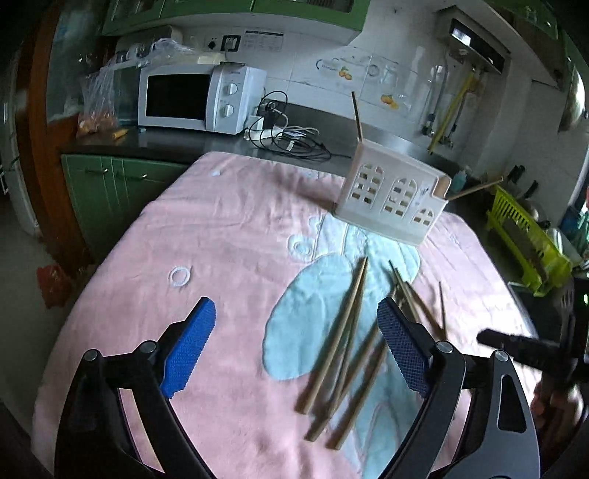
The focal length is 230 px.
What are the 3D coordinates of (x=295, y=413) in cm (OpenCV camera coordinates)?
(-0.1, 15.0, 15.3)

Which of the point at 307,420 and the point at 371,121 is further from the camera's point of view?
the point at 371,121

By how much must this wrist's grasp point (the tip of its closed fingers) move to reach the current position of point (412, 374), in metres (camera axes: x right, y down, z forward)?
(0.044, 0.016, -0.065)

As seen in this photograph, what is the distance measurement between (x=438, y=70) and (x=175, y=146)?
1199mm

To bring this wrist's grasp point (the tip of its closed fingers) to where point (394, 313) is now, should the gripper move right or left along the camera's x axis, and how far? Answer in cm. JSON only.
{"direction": "right", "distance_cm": 4.5}

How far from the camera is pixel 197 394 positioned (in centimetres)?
14.4

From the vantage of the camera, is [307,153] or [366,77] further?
[366,77]

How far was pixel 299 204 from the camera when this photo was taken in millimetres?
413

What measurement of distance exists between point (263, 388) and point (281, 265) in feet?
0.512

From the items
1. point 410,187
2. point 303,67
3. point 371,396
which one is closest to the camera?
point 371,396

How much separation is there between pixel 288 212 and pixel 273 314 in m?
0.197

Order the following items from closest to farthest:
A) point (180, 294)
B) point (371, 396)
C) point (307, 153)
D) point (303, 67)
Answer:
point (371, 396) < point (180, 294) < point (307, 153) < point (303, 67)

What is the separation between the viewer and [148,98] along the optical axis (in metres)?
0.583

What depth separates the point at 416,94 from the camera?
0.827 meters

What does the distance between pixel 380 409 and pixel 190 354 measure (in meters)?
0.196

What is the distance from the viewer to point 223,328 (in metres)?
0.202

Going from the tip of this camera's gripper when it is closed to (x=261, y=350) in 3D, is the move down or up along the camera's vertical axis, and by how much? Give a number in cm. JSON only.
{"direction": "down", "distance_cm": 7.1}

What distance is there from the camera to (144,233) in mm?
264

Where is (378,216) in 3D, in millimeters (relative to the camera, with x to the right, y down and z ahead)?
(145, -39, 383)

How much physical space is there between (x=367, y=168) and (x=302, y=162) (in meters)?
0.334

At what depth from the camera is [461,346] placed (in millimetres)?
233

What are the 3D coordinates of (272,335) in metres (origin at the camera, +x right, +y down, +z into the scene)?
(-0.024, 0.096, 0.210)

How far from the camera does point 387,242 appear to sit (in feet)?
1.267

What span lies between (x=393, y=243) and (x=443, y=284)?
119 mm

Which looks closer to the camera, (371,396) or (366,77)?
(371,396)

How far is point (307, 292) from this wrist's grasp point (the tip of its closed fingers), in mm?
135

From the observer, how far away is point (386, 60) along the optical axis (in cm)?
74.3
